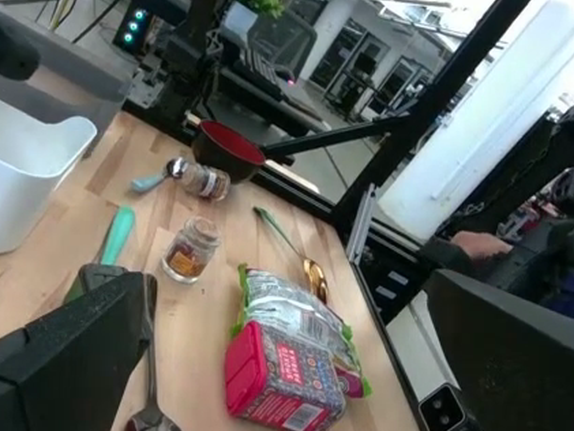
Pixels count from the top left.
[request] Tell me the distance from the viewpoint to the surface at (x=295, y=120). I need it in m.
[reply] It's about 1.254 m away.
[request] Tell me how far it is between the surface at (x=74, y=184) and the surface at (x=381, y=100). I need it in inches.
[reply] Approximately 142.0 in.
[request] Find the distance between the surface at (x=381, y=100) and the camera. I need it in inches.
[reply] Its depth is about 148.9 in.
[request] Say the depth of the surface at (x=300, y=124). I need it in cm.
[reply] Depth: 126.3 cm.
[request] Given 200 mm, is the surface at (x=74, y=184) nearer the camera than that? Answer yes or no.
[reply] no
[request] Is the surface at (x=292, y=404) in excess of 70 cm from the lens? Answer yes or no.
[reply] no
